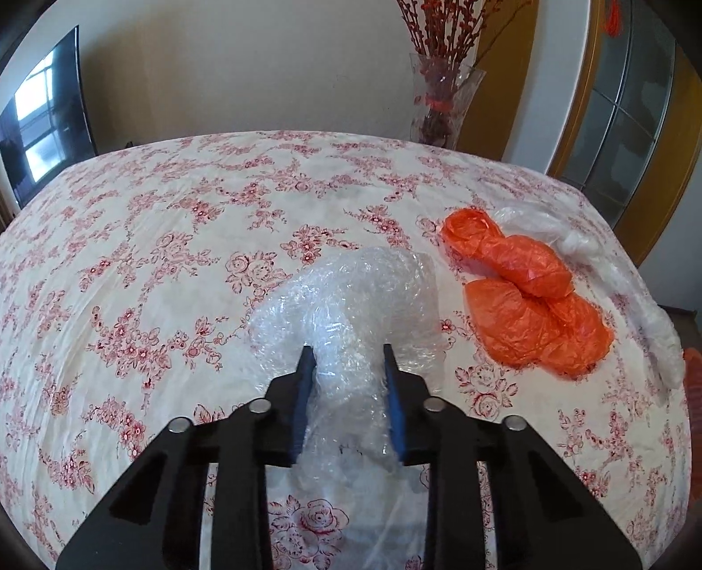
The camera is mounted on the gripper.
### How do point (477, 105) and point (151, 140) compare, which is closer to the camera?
Going with point (477, 105).

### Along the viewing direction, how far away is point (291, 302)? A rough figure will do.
5 in.

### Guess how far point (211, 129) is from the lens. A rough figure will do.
Somewhere near 28 in.

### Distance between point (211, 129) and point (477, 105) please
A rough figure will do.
Approximately 32 in.

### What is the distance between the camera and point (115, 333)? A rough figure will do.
Depth: 5 in.

